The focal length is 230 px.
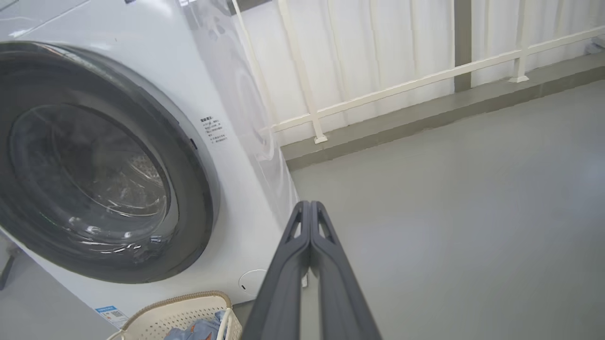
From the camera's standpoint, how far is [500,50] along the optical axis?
1.156 m

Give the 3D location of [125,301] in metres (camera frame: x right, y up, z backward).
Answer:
(-0.449, -0.340, -0.579)

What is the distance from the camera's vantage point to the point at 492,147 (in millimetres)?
877

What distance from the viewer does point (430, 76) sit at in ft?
3.868

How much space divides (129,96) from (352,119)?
3.861ft

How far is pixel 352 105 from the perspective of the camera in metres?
1.241

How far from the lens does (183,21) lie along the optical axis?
0.330 metres

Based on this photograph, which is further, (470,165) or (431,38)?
(431,38)

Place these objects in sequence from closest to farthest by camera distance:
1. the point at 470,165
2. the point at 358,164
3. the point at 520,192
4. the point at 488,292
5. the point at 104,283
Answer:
the point at 488,292
the point at 104,283
the point at 520,192
the point at 470,165
the point at 358,164

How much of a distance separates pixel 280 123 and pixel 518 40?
1261mm

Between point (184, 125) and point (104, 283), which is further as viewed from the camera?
point (104, 283)

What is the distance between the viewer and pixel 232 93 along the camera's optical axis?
45.6 centimetres

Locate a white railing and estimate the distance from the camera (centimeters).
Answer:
(378,89), 125.0 centimeters

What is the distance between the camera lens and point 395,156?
1.056 m

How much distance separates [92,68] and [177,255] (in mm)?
348

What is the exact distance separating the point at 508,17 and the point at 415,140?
0.759 metres

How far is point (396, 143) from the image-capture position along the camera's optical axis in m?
1.153

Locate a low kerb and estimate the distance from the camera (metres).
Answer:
[425,114], 1.182 metres

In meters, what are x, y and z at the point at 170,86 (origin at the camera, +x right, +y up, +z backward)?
(-0.204, 0.127, -0.363)
